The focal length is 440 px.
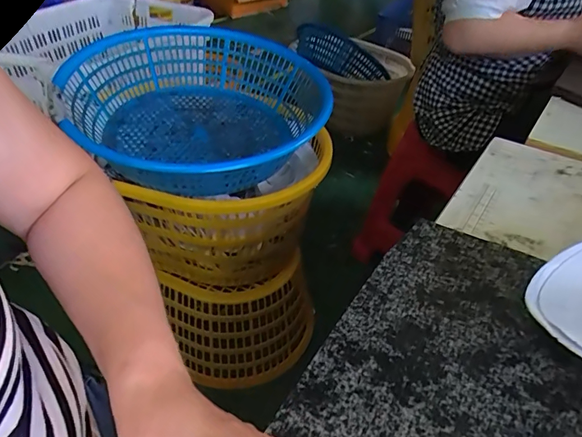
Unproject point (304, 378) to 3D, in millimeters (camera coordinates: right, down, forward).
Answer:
(10, 121, 334)

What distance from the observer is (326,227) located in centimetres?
148.1

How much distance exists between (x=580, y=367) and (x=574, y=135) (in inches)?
19.48

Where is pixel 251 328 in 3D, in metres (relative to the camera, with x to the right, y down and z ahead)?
(-0.092, 0.258, 1.034)

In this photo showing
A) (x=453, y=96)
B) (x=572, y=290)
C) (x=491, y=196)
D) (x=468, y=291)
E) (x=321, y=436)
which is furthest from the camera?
(x=453, y=96)

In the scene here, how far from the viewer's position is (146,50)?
102.7cm

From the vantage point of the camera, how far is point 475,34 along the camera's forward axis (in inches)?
37.91

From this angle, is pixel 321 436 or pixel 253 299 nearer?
pixel 321 436

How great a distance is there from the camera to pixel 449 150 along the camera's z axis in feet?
3.392

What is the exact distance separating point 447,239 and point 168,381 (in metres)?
0.326

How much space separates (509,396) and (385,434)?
0.101 meters

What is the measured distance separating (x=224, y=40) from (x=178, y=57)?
4.77 inches

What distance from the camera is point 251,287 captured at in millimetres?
1023

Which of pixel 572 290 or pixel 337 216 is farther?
pixel 337 216

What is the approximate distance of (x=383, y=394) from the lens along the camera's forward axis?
12.82 inches

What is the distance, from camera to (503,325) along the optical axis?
37.7cm

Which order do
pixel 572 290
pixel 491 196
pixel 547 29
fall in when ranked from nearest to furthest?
pixel 572 290 → pixel 491 196 → pixel 547 29

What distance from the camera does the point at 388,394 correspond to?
325 mm

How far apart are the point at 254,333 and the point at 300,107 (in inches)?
21.43

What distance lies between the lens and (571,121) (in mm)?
723

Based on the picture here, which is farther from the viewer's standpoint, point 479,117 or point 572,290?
point 479,117

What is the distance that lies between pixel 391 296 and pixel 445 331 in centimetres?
5.3

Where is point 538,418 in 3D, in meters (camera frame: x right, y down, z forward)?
(0.176, 0.143, 0.314)
